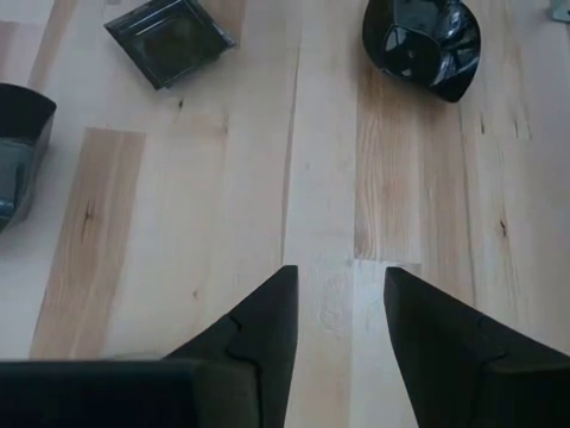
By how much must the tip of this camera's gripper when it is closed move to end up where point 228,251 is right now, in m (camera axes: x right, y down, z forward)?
(-0.051, 0.003, 0.128)

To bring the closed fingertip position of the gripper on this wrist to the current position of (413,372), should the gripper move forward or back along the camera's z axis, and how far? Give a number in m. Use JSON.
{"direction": "back", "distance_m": 0.025}

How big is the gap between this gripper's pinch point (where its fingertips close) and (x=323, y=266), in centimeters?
12.8

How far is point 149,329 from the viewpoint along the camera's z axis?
0.723ft

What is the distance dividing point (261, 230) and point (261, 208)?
0.046 feet

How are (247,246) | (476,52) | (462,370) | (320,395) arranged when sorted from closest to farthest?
(462,370) < (320,395) < (247,246) < (476,52)

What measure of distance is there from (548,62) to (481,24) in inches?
2.38

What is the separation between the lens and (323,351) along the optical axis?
0.22 m

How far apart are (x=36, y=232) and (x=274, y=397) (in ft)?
0.72

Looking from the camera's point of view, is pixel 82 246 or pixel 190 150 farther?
pixel 190 150

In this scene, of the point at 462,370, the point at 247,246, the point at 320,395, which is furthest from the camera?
the point at 247,246

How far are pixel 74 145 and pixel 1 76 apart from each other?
0.236ft

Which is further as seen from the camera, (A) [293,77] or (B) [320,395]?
(A) [293,77]

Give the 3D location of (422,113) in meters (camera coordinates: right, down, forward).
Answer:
(0.099, -0.072, 0.273)

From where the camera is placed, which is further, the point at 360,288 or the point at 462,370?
the point at 360,288

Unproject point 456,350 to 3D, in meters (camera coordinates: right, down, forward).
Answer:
(0.029, 0.023, 0.064)

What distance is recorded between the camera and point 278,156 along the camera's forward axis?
0.844ft

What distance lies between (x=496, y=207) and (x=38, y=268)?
0.949 feet

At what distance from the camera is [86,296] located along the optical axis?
224 millimetres

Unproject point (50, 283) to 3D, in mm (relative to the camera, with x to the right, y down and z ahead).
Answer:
(-133, 40, 226)

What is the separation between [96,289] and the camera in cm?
22.6

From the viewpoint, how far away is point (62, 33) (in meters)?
0.28

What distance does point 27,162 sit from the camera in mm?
227

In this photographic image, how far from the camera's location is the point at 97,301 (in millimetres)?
224

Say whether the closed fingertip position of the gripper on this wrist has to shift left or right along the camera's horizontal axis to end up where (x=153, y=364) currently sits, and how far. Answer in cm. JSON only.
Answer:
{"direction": "left", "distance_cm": 2.9}

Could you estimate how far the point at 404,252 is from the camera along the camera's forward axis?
0.24 metres

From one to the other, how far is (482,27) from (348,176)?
0.18 metres
